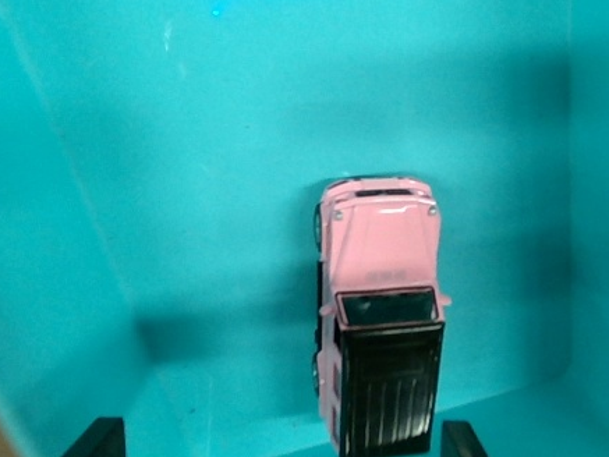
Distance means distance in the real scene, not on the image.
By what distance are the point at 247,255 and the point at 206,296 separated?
0.028 meters

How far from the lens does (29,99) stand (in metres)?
0.206

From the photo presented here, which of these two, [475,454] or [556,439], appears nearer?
[475,454]

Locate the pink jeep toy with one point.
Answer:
[379, 319]

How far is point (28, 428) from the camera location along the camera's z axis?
16.8 cm

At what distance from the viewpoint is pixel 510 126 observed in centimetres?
24.3

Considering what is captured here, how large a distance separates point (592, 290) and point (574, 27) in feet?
0.412

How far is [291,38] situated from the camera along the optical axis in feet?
0.711

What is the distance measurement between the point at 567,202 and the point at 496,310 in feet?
0.216

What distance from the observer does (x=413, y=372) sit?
228 mm

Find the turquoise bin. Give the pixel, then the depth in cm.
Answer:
(127, 109), 21.9 cm

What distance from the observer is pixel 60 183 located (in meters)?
0.216

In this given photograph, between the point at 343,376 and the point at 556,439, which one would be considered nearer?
the point at 343,376

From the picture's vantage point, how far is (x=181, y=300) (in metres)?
0.255

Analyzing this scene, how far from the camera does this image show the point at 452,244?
263 mm

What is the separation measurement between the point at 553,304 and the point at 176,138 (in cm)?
21.1

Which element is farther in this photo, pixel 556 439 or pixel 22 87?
pixel 556 439

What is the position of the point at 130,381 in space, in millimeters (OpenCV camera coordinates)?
(-77, 68, 241)

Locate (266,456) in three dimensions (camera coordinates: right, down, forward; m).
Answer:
(-0.021, 0.127, 0.299)
